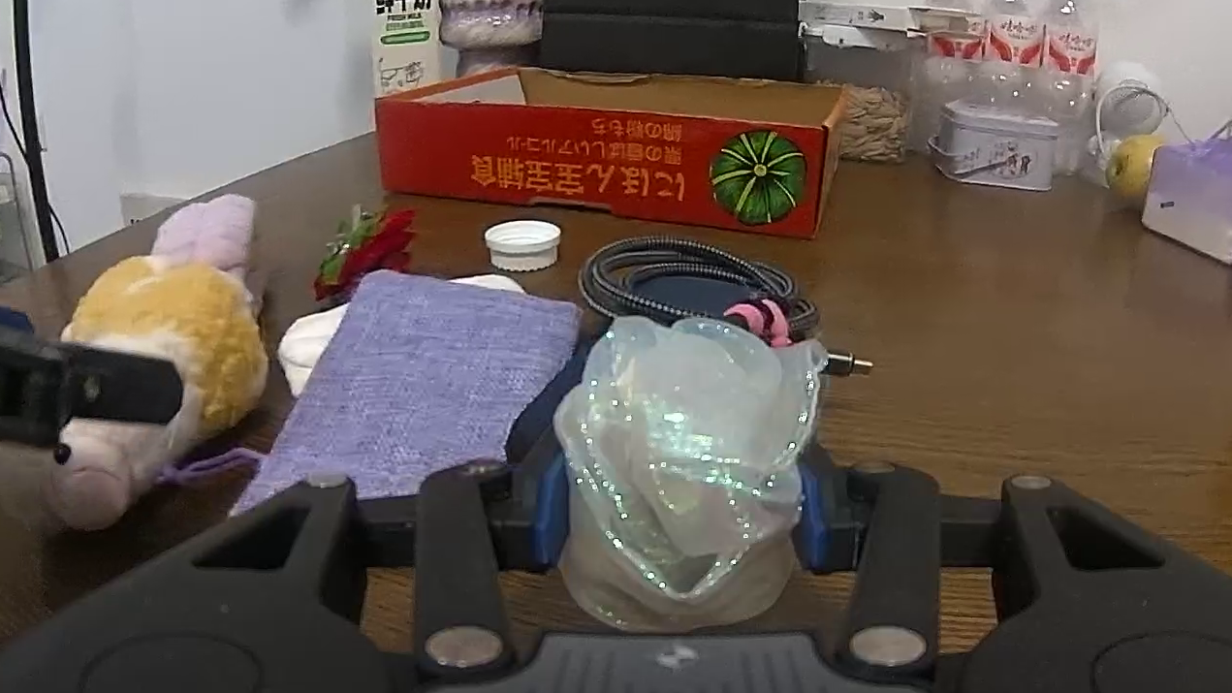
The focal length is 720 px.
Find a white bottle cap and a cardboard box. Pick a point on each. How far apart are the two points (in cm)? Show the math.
White bottle cap: pixel (519, 245), depth ≈ 37.1 cm
Cardboard box: pixel (734, 154), depth ≈ 42.9 cm
Offset in the image plane ≈ 12.9 cm
Depth offset = 42.9 − 37.1 = 5.8 cm
Distance = √(offset in the image plane² + depth offset²) = √(12.9² + 5.8²) = 14.1 cm
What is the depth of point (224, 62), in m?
0.922
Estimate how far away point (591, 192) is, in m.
0.466
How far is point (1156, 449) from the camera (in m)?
0.231
